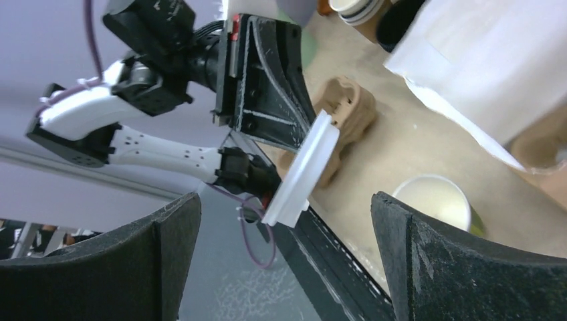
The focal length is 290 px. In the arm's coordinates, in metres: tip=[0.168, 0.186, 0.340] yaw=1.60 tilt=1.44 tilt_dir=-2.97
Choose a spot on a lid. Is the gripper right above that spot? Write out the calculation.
Lid: pixel (304, 167)
Spot straight below the gripper: (484, 264)
Offset right in the image ≈ 0.003 m
Offset up in the image ≈ 0.020 m
Image right, in the arm's axes = (cos(yaw), sin(yaw)) = (cos(1.60), sin(1.60)) = (-0.029, 1.000)
Image up, in the arm's axes = (-sin(yaw), cos(yaw)) = (-1.000, -0.029)
Move = offset right * image right + offset up * image up = 0.003 * (-0.029, 1.000) + 0.020 * (-1.000, -0.029) = (-0.020, 0.002) m
Target = tip + move = (0.168, 0.186) + (-0.020, 0.002) = (0.148, 0.188) m
Length of the move = sqrt((-0.020)^2 + 0.002^2) = 0.02010 m
Lined up (within 0.02 m)? 0.02010 >= 0.02, so no
